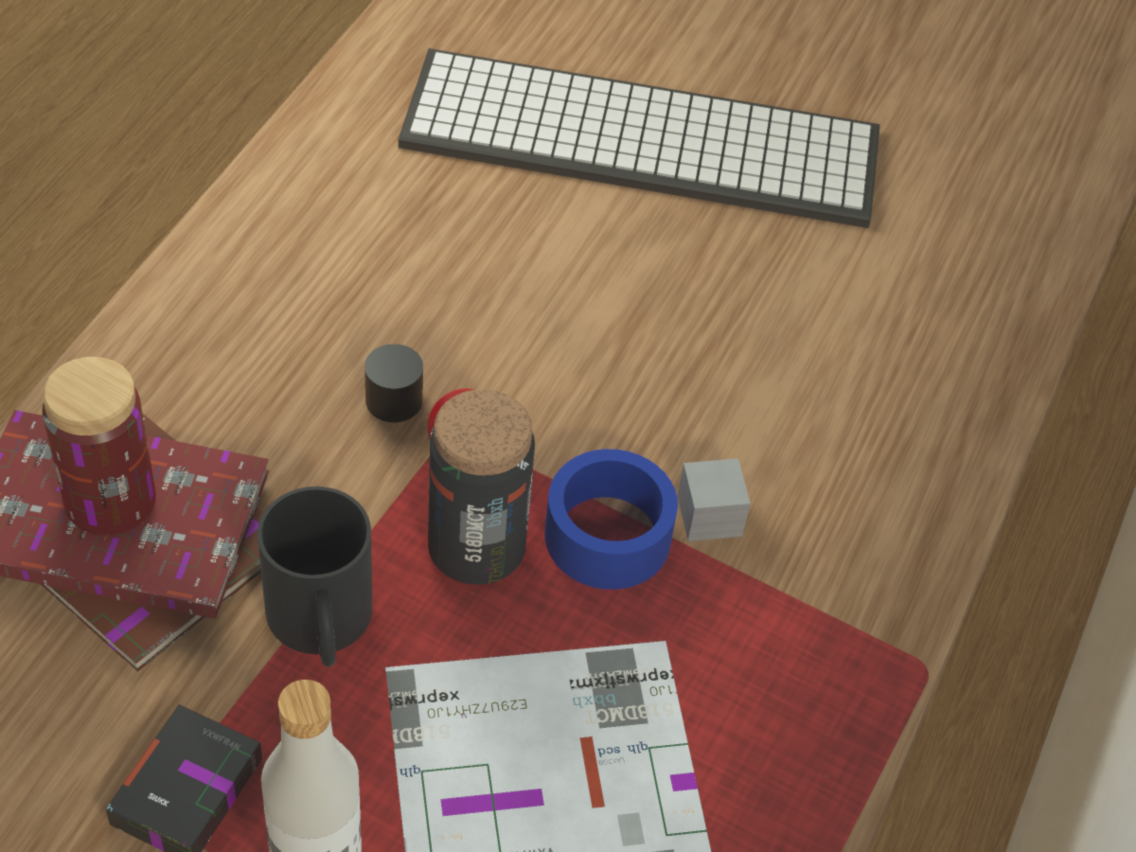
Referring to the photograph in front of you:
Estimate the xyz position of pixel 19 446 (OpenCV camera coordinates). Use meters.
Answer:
(-0.422, 0.016, 1.449)

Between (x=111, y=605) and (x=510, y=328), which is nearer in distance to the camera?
(x=111, y=605)

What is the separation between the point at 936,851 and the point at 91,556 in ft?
3.440

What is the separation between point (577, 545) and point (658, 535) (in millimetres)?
61

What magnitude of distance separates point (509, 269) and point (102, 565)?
454mm

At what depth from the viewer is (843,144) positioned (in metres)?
1.744

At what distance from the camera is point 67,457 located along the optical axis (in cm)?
132.8

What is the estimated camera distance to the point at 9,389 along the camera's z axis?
2.332 meters

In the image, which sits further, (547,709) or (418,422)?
(418,422)

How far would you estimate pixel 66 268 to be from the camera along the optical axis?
246.3cm

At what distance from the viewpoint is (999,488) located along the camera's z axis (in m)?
1.526

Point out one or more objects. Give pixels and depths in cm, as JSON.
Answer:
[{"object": "cylinder", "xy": [394, 382], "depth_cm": 149.4}, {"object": "keyboard", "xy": [644, 137], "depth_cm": 173.1}]

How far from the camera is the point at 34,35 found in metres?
2.741

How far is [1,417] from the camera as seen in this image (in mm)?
2305

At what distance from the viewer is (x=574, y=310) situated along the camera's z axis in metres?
1.614

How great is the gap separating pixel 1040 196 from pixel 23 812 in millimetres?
1045

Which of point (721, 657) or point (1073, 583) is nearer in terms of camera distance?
point (721, 657)

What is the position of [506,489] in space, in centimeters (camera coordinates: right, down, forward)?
(-4.3, 4.5, 133.9)
